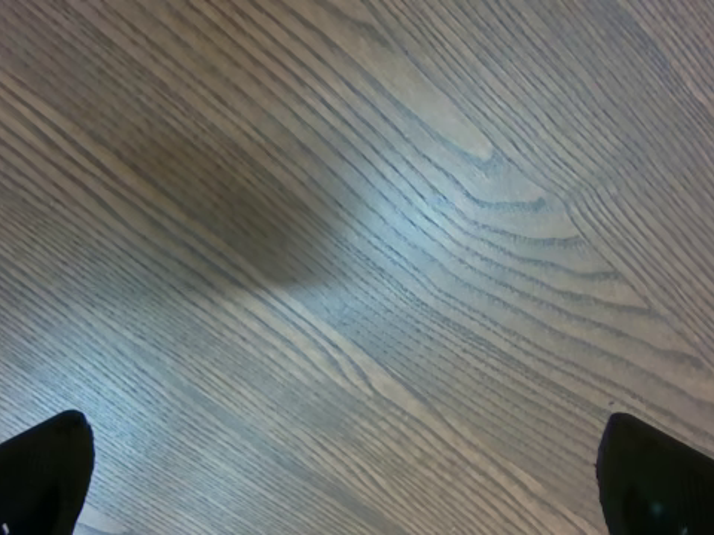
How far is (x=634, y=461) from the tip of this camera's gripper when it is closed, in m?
0.052

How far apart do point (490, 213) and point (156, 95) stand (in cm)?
16.8

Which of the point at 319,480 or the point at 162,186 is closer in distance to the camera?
the point at 162,186

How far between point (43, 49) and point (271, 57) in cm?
9.6

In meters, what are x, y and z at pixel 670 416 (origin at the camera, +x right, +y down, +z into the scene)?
(0.189, 0.090, 0.296)

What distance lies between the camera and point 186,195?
0.729ft

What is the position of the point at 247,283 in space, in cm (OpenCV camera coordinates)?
(-5.4, 0.8, 23.6)

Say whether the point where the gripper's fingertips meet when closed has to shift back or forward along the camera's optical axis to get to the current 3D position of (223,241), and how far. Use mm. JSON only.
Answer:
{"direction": "forward", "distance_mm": 135}

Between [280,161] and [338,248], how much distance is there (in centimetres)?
5.1

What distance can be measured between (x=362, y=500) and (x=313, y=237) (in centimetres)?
15.6

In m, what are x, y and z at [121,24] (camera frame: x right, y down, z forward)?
(-0.101, -0.104, 0.201)

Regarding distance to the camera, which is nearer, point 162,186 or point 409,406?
point 162,186

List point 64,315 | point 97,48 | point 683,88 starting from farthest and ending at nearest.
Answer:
point 683,88, point 64,315, point 97,48

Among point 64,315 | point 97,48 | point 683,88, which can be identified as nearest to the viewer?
point 97,48

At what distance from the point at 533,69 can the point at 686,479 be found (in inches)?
8.26

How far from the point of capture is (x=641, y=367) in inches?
11.18

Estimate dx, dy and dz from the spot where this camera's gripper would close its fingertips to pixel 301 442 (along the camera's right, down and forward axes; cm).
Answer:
(-2.6, 6.1, 16.7)

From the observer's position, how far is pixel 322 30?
215 millimetres

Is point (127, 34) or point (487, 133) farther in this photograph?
point (487, 133)

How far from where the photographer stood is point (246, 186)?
8.88 inches

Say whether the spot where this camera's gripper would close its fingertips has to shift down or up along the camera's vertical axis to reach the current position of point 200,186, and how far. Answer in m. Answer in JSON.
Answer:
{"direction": "up", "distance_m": 0.072}

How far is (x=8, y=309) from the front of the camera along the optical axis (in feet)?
0.728

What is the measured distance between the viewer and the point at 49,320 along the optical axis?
0.741 feet

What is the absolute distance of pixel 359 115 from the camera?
0.226 meters

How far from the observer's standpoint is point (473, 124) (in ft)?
0.772

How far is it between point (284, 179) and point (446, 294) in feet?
0.335

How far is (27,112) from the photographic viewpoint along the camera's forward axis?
0.668 feet
